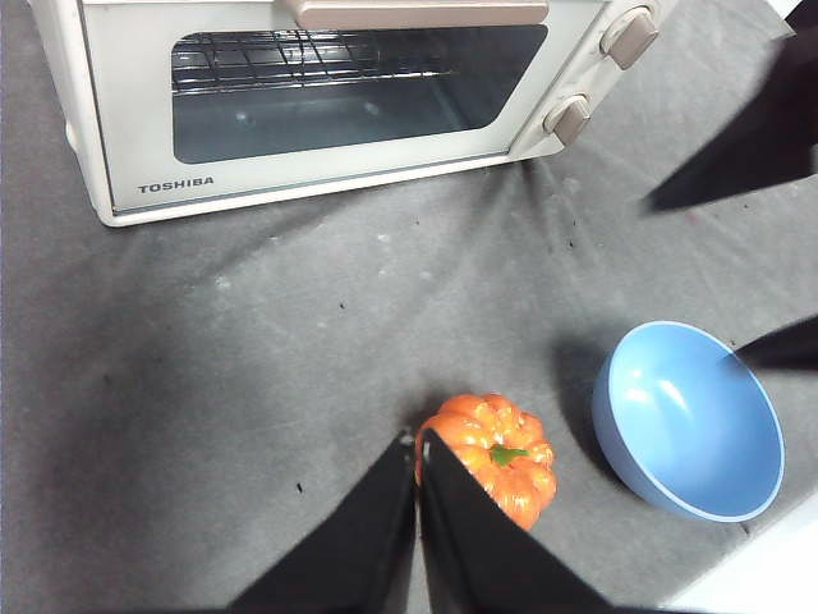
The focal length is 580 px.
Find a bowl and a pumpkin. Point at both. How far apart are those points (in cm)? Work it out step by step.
Bowl: at (690, 438), depth ≈ 43.8 cm
Pumpkin: at (499, 456), depth ≈ 31.6 cm
Offset in the image plane ≈ 16.1 cm
Depth offset = 43.8 − 31.6 = 12.2 cm
Straight-line distance = √(offset in the image plane² + depth offset²) = √(16.1² + 12.2²) = 20.2 cm
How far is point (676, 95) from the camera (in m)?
0.68
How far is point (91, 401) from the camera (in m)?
0.32
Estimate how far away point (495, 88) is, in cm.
40.5
